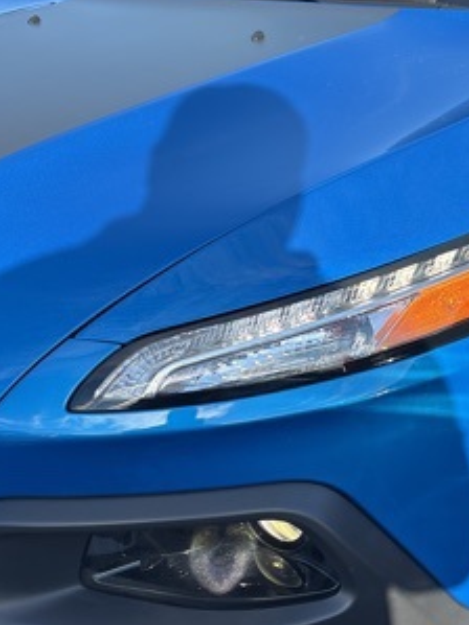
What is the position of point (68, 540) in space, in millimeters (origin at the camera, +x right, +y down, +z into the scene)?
(-199, 275, 1275)

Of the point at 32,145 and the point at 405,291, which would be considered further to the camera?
the point at 32,145

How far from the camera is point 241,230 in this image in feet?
4.36

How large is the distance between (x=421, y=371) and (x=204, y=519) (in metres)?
0.31

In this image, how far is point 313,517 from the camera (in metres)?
1.20

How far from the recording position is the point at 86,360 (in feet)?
4.15

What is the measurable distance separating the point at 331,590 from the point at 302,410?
0.23m

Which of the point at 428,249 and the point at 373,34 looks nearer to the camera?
the point at 428,249

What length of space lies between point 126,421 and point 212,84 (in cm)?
71

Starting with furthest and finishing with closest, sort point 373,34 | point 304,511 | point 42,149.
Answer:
point 373,34, point 42,149, point 304,511

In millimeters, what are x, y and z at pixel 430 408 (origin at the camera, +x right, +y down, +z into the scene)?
(239, 118, 1248)

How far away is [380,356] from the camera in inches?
49.2

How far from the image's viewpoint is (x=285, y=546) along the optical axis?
1275 mm

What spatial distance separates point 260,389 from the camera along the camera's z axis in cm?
124

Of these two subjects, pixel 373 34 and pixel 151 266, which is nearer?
pixel 151 266

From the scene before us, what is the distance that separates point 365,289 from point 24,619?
1.89ft

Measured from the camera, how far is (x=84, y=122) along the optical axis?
167cm

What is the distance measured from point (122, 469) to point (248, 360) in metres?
0.20

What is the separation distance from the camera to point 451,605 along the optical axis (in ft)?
4.24

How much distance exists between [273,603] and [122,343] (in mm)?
365

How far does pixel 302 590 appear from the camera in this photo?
128 cm

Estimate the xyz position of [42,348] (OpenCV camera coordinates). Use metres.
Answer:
(-0.23, 0.04, 1.28)

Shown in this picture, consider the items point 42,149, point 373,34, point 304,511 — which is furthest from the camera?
point 373,34
